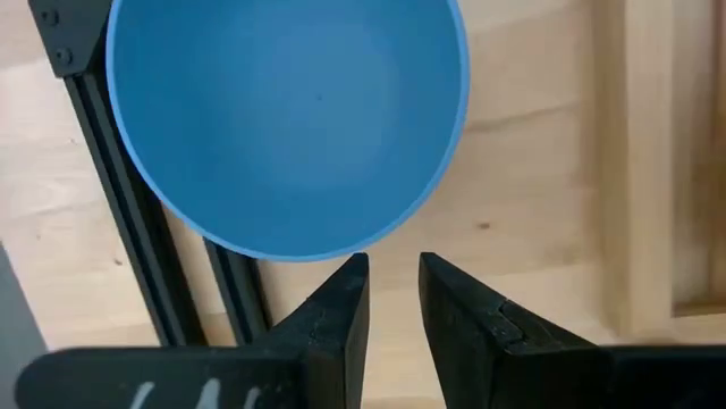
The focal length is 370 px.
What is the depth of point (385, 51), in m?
0.190
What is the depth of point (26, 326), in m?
0.271
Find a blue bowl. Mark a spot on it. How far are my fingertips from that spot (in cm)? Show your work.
Where the fingertips would meet: at (400, 272), depth ≈ 11.0 cm
Blue bowl: at (288, 100), depth ≈ 20.1 cm
Ahead = object depth − fingertip depth = 20.1 − 11.0 = 9.1 cm
Right of the fingertips ≈ -5.2 cm
Down from the fingertips ≈ -7.8 cm
Distance = √(ahead² + right² + down²) = √(9.1² + (-5.2)² + (-7.8)²) = 13.1 cm
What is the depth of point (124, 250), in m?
0.238
